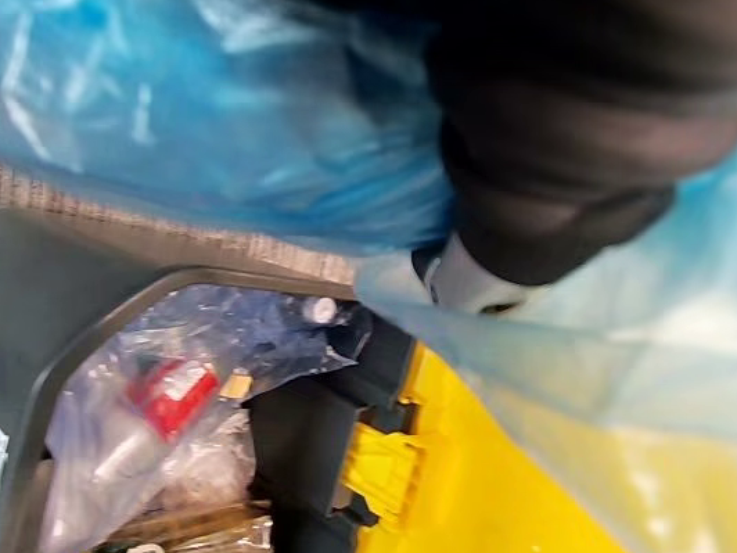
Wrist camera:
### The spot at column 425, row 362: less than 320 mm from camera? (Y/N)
N

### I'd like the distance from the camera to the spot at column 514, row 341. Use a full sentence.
The z-distance from the camera to the spot at column 514, row 341 is 113 mm.

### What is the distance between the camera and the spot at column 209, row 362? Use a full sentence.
The spot at column 209, row 362 lies at roughly 379 mm from the camera.

